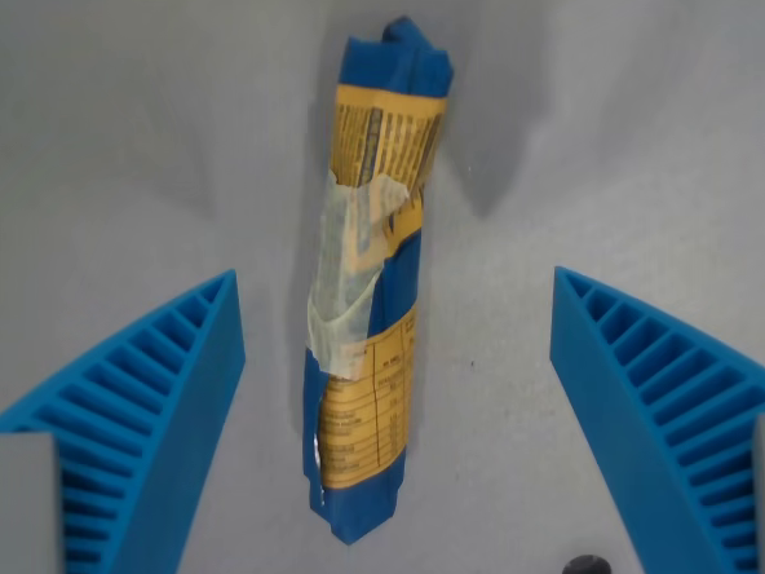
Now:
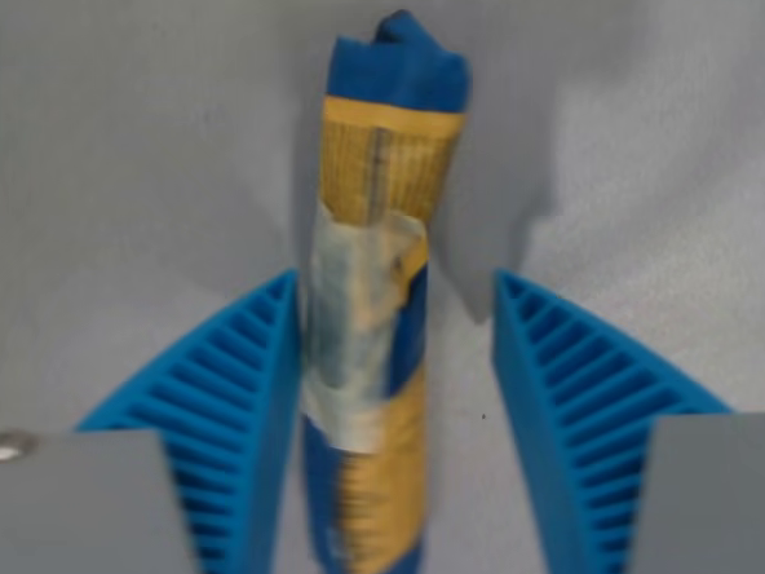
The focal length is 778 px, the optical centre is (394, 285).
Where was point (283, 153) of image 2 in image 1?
[301, 131]
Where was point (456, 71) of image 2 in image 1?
[443, 65]
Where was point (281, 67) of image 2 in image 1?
[302, 60]
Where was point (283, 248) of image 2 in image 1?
[298, 212]
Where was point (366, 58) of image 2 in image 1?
[370, 53]
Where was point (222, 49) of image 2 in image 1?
[255, 43]
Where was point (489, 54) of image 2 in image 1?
[473, 55]
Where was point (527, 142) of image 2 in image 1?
[504, 129]
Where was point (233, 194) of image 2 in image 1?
[258, 164]
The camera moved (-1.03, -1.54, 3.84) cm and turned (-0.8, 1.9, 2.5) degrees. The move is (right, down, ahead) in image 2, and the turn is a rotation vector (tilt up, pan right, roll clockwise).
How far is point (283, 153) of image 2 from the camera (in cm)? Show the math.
In image 1: (301, 131)
Lens distortion: small
Corrected for the turn = (301, 131) rotated by (0.8, -1.9, -2.5) degrees = (267, 124)
Disparity in y = 124 - 153 = -29 px
Pixels from centre = 124 - 285 = -161 px
Depth = (focal length * move down - pixels from centre * move ahead) / disparity = (778 * (-1.54) - (-161) * 3.84) / (-29) = (-1198.12 - (-618.24)) / (-29) = -579.88 / (-29) = 20.0 cm
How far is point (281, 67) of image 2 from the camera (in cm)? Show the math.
In image 1: (302, 60)
Lens distortion: small
Corrected for the turn = (302, 60) rotated by (0.8, -1.9, -2.5) degrees = (265, 52)
Disparity in x = 265 - 281 = -16 px
Pixels from centre = 265 - 394 = -129 px
Depth = (focal length * move right - pixels from centre * move ahead) / disparity = (778 * (-1.03) - (-129) * 3.84) / (-16) = (-801.34 - (-495.36)) / (-16) = -305.98 / (-16) = 19.1 cm
